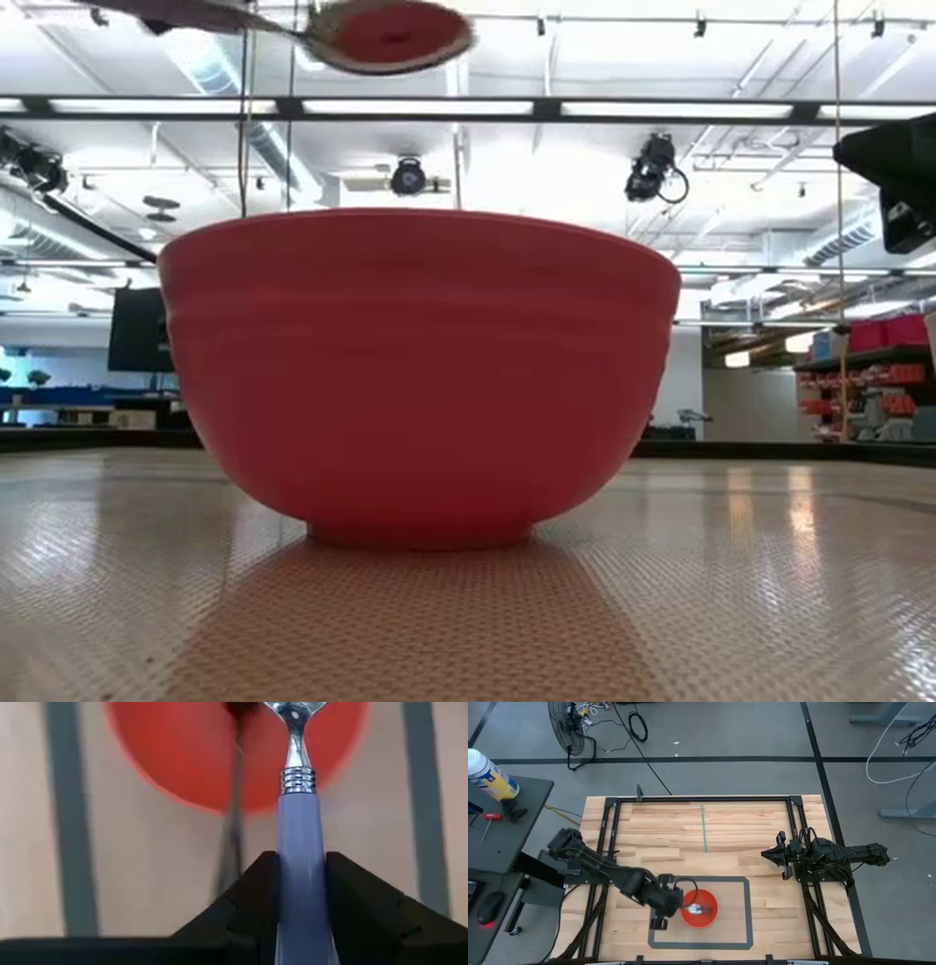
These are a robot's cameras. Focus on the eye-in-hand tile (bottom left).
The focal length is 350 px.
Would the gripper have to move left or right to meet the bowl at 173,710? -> left
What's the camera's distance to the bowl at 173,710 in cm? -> 24.2
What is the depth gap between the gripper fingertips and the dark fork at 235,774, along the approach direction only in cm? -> 11.2
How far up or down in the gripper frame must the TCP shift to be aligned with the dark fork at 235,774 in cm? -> up by 0.3
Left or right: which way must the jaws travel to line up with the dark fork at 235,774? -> left
